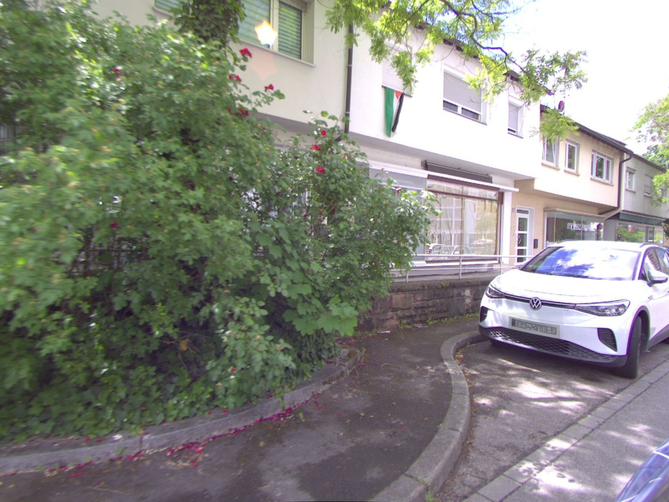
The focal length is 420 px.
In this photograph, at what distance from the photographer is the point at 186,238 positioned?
218 cm

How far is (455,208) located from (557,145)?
7297 millimetres

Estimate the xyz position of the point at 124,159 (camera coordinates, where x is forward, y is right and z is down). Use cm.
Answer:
(218, -111, -46)

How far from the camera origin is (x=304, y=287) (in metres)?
3.37

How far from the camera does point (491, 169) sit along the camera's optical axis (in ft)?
47.0

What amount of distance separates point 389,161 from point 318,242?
8.65 meters

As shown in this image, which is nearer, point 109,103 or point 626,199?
point 109,103

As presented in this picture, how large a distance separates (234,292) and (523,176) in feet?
49.9

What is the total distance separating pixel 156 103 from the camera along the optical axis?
2233mm

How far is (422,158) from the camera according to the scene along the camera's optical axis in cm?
1253

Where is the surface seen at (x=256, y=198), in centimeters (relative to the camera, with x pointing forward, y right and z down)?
(394, -74, -48)

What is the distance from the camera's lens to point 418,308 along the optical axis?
6.55m

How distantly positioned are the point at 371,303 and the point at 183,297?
2.97m

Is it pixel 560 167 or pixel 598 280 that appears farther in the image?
pixel 560 167

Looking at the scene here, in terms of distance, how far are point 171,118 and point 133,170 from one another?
0.37 m

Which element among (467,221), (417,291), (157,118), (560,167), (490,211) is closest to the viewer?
(157,118)

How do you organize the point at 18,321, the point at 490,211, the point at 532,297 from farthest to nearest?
the point at 490,211
the point at 532,297
the point at 18,321

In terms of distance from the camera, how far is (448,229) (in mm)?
13073

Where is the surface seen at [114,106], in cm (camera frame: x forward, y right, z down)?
(239, -127, -81)

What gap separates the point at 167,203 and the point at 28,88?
1.13 meters

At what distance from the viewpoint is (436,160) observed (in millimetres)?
12867

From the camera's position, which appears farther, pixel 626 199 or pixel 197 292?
pixel 626 199

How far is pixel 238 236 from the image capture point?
108 inches
